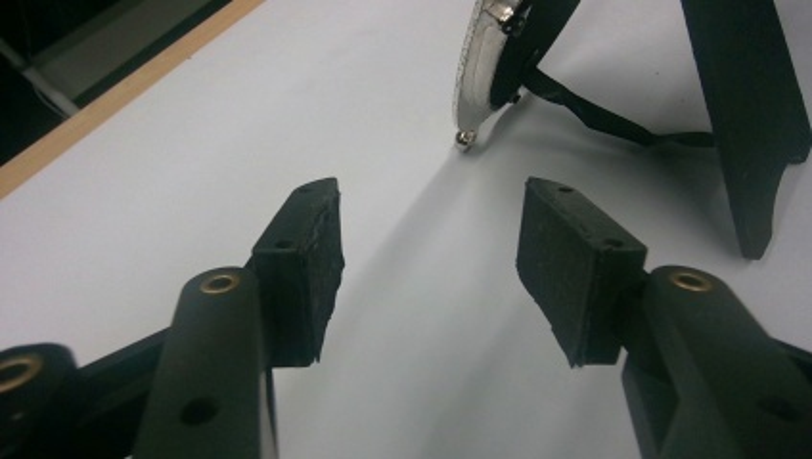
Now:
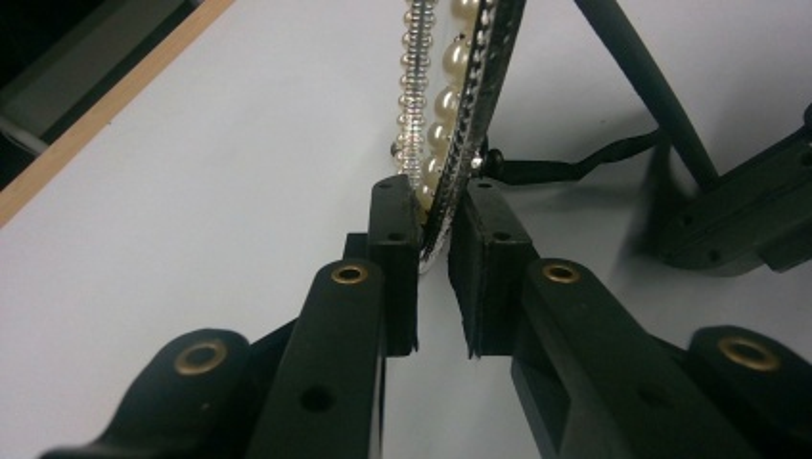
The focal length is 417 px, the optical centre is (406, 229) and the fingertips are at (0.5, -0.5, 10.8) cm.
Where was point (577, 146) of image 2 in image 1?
[657, 117]
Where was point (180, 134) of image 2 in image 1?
[260, 70]
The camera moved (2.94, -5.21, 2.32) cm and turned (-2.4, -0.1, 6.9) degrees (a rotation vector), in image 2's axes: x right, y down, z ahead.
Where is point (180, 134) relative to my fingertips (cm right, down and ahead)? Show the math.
In image 1: (260, 70)
Lens distortion: small
With the camera's turn undone = (260, 70) rotated by (2.4, 0.1, -6.9) degrees = (239, 69)
Disparity in y = 69 - 134 = -65 px
Pixels from centre = 69 - 229 = -160 px
Depth = (focal length × move down - pixels from centre × move ahead) / disparity = (417 × (-5.21) - (-160) × 2.32) / (-65) = (-2172.57 - (-371.2)) / (-65) = -1801.37 / (-65) = 27.7 cm
Right of the camera = (x - centre x) × depth / focal length = (180 - 406) × 27.7 / 417 = -15.0 cm
Down from the camera = (y - centre y) × depth / focal length = (134 - 229) × 27.7 / 417 = -6.3 cm
From the fingertips = (right, down, depth) - fingertips = (-15.0, -6.3, 27.7) - (0.5, -0.5, 10.8) = (-15.5, -5.8, 16.9) cm
Between the fingers? no
